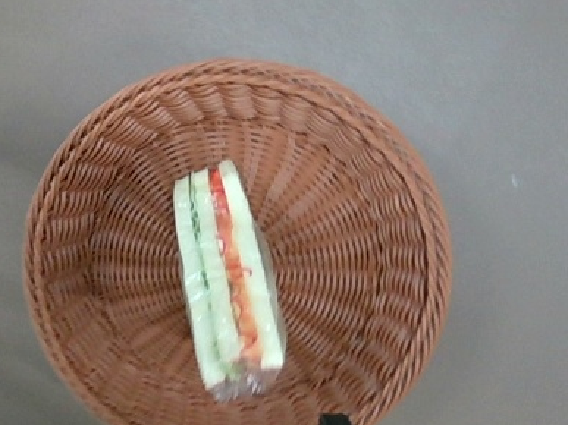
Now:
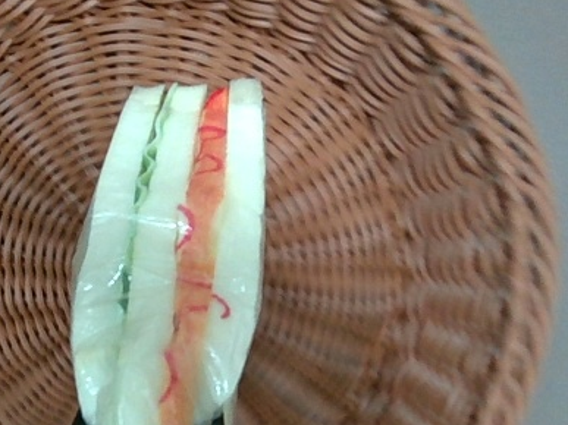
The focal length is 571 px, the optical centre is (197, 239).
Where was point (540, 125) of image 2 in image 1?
[425, 114]
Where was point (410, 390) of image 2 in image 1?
[396, 287]
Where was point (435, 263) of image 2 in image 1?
[386, 214]
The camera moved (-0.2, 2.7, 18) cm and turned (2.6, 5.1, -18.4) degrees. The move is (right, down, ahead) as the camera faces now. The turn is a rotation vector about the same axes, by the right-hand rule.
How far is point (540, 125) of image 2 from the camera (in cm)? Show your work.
Same point in image 1: (425, 114)
Lens distortion: small
Corrected for the turn = (425, 114) rotated by (-2.6, -5.1, 18.4) degrees = (390, 211)
Disparity in x = 390 − 540 = -150 px
Pixels from centre = 390 − 197 = 193 px
Depth = (focal length × move right − pixels from centre × move ahead) ÷ disparity = (571 × (-0.2) − 193 × 18) ÷ (-150) = (-114.2 − 3474) ÷ (-150) = -3588.2 ÷ (-150) = 23.9 cm
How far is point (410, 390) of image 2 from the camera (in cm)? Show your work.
Same point in image 1: (396, 287)
Lens distortion: small
Corrected for the turn = (396, 287) rotated by (-2.6, -5.1, 18.4) degrees = (314, 363)
Disparity in x = 314 − 410 = -96 px
Pixels from centre = 314 − 197 = 117 px
Depth = (focal length × move right − pixels from centre × move ahead) ÷ disparity = (571 × (-0.2) − 117 × 18) ÷ (-96) = (-114.2 − 2106) ÷ (-96) = -2220.2 ÷ (-96) = 23.1 cm
